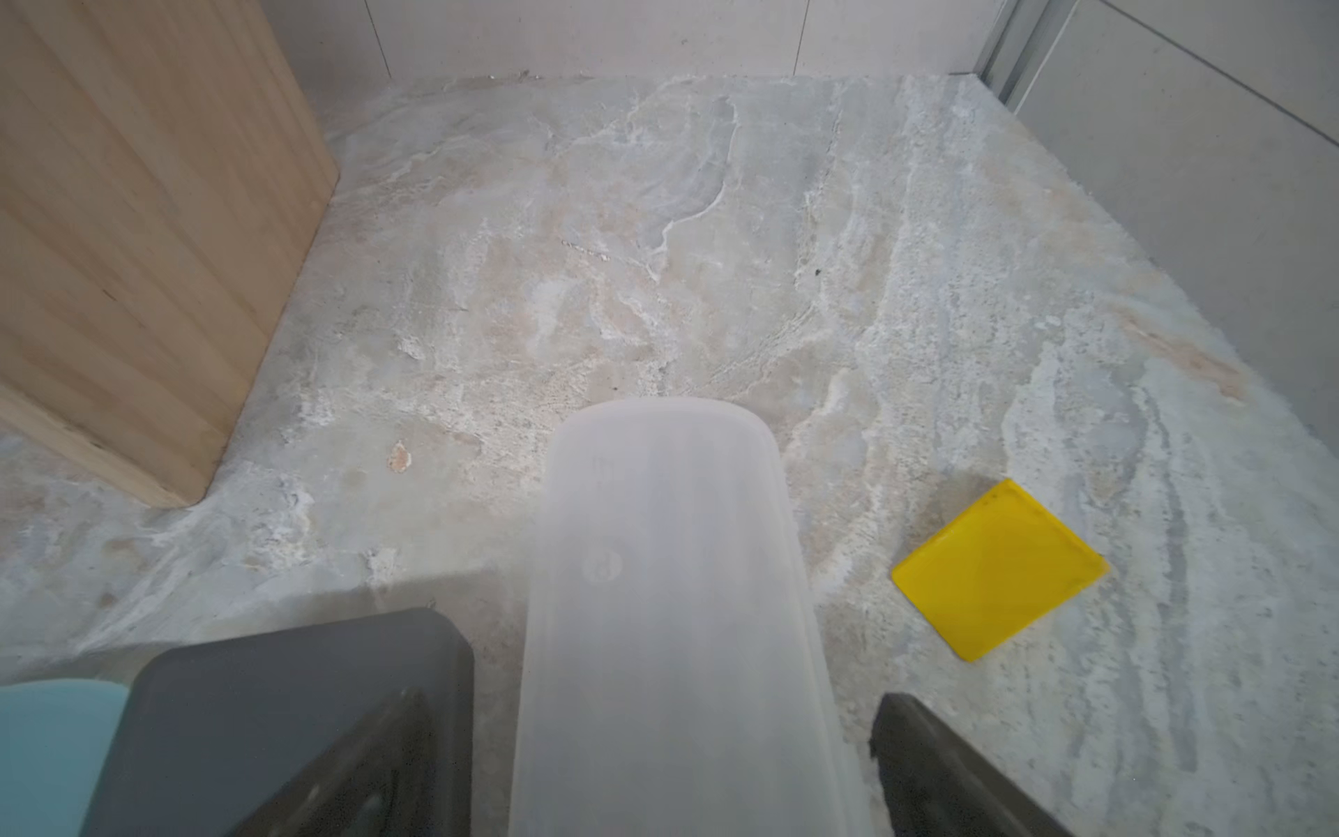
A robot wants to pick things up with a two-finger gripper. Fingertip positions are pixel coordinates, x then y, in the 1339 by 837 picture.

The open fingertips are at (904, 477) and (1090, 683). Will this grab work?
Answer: Yes

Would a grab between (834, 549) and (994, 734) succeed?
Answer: No

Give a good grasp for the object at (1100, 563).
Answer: [[920, 508], [1050, 649]]

